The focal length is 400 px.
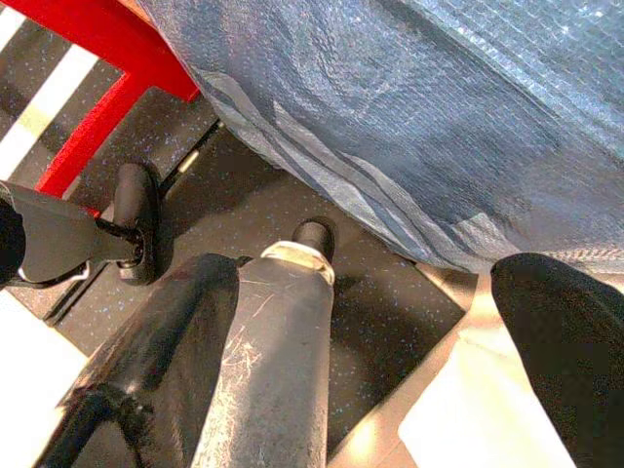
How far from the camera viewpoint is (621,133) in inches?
4.12

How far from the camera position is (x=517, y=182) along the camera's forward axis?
0.15 m

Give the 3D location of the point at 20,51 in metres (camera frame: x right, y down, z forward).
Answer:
(-0.478, -0.291, 0.646)

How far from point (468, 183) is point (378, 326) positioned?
49.9 centimetres

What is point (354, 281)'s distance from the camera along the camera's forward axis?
62.9 centimetres

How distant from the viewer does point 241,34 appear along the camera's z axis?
19.7cm

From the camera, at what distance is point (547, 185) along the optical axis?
0.456 feet

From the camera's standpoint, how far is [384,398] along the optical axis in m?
0.65

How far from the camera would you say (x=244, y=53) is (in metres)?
0.21

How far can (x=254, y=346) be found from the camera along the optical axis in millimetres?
135

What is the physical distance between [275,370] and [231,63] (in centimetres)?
18.2

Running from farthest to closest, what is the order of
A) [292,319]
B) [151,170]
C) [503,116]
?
[151,170] > [292,319] > [503,116]

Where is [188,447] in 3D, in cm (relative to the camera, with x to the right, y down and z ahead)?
(-2.2, 3.9, 6.9)

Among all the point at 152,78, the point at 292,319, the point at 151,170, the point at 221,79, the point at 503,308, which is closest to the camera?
the point at 503,308

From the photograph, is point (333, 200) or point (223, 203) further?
point (223, 203)

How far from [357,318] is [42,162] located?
23.09 inches

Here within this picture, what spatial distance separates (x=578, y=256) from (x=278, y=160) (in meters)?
0.24

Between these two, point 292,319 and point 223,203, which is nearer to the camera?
point 292,319

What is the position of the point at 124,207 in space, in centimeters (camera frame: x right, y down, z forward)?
(-28.9, -3.3, 60.4)

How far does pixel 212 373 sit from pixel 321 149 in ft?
0.65

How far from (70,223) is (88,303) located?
1.027 feet

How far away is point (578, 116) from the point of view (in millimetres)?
107

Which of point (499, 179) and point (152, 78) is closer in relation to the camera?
point (499, 179)
